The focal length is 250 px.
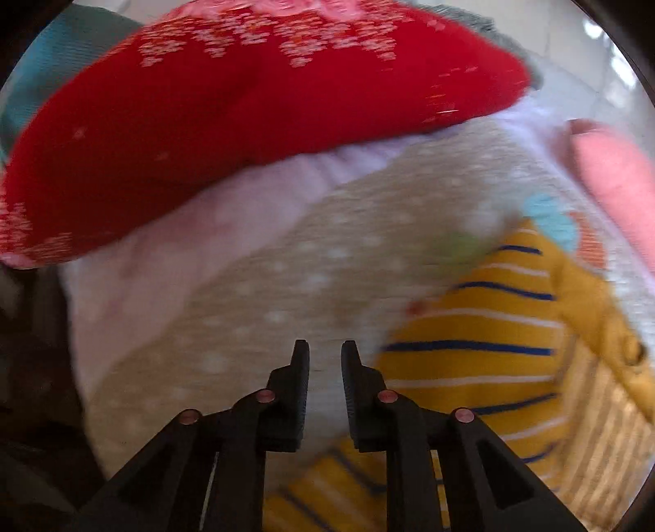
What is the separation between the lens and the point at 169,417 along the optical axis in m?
0.146

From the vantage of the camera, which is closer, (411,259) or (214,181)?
(411,259)

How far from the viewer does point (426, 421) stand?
68mm

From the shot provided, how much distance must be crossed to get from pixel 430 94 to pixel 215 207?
11.58 inches

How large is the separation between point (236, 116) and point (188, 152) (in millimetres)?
65

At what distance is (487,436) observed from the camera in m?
0.053

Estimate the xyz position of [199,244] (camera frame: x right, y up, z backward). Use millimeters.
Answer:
(-127, 37, -233)

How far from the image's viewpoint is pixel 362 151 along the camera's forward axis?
0.277 m

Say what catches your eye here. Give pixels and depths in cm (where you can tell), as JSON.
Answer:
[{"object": "red embroidered pillow", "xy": [246, 115], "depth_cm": 20.3}, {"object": "pink pillow", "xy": [618, 184]}]

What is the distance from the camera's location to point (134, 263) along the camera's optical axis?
0.768ft

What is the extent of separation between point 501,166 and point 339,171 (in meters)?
0.222

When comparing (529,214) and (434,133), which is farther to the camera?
(434,133)

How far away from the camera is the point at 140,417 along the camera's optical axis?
0.145 meters

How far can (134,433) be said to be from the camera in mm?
137

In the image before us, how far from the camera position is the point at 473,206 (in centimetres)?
22.2

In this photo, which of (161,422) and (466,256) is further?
(466,256)

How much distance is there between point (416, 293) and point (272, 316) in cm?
11.0

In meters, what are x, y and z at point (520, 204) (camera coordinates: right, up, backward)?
(0.233, 0.090, -0.219)
